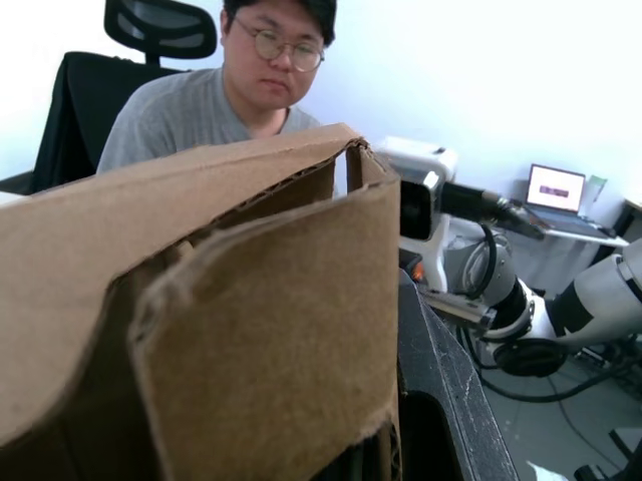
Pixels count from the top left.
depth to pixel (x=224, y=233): 5.5 cm.
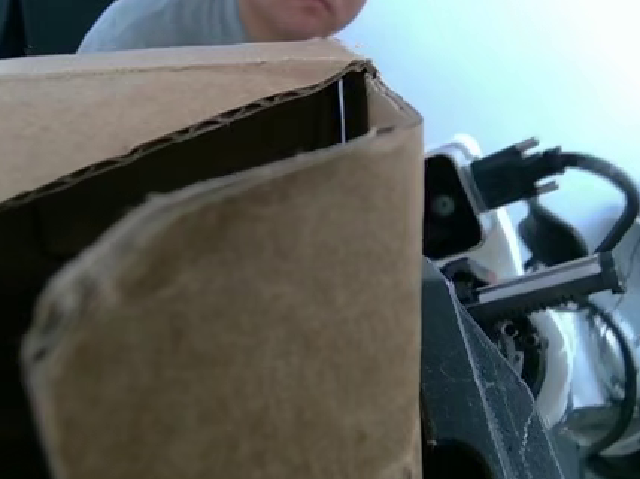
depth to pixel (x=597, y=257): 18.6 cm.
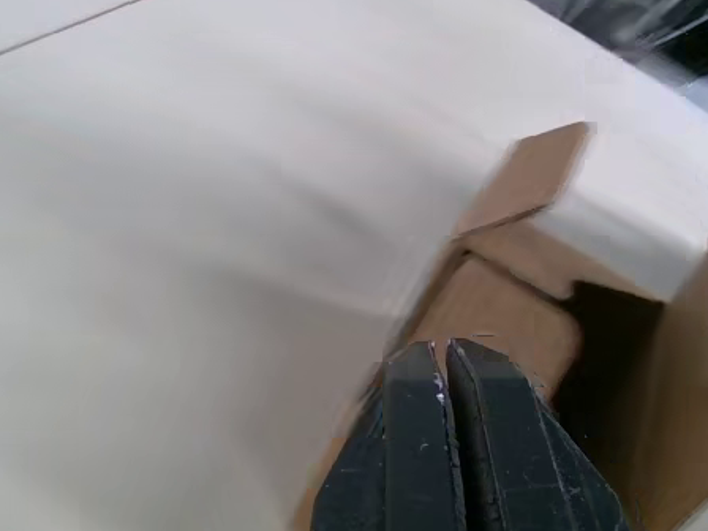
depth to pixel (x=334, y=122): 31.9 cm.
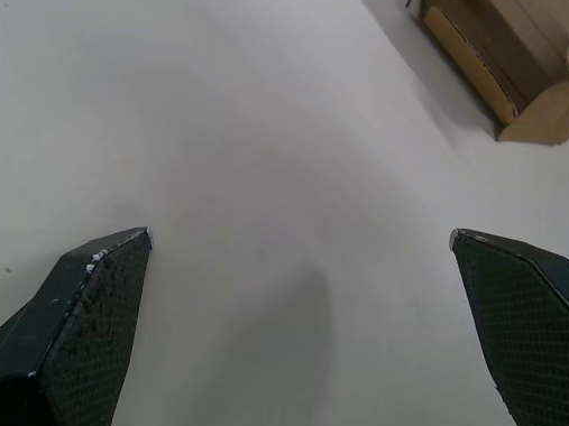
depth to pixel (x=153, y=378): 8.8 cm.
